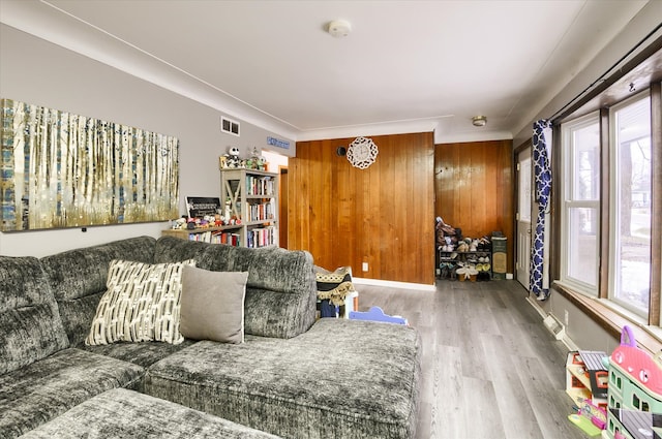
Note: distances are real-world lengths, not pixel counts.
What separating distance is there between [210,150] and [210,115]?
387 millimetres

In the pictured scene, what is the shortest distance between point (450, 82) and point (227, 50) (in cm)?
209

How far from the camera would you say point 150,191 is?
2721 millimetres

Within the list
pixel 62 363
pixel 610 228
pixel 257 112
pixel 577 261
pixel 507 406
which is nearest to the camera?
pixel 62 363

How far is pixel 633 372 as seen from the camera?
58.8 inches

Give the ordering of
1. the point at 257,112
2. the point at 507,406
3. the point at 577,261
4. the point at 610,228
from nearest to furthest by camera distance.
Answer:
the point at 507,406 < the point at 610,228 < the point at 577,261 < the point at 257,112

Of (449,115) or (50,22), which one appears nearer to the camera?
(50,22)

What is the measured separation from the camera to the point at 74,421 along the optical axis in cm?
113

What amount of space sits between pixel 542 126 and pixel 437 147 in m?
2.74

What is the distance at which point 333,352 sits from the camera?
5.34ft

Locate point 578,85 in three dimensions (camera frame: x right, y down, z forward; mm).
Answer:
(2101, -1141, 2660)

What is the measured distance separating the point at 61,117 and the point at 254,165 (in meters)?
1.95

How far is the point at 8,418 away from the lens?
1.16 metres

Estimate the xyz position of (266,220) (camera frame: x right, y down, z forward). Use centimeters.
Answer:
(-82, 1, 396)

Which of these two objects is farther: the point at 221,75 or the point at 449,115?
the point at 449,115

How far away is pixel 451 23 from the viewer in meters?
2.08

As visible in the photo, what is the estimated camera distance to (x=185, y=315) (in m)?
1.88

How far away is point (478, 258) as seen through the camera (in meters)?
5.50

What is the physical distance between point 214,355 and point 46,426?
67 centimetres

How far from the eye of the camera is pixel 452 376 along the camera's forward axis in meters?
2.30

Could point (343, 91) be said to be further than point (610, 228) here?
Yes

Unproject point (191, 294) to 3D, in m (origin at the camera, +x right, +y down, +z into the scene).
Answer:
(-0.84, 0.46, 1.90)

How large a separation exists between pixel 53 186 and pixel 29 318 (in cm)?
88
